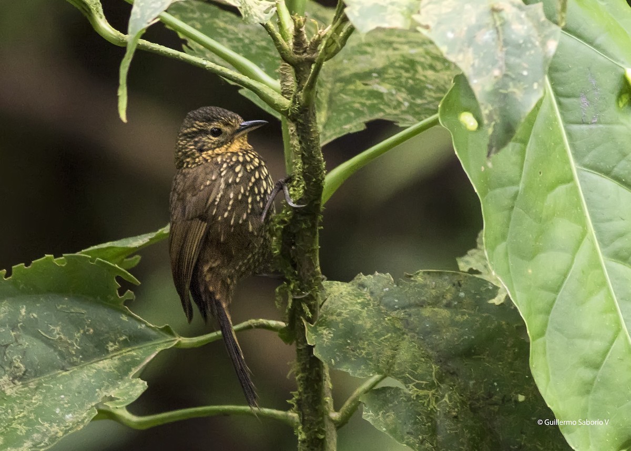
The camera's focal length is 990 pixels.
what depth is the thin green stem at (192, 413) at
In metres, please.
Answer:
0.357 m
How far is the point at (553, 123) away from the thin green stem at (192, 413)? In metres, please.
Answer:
0.162 m
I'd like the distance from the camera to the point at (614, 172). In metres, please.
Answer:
0.306 m
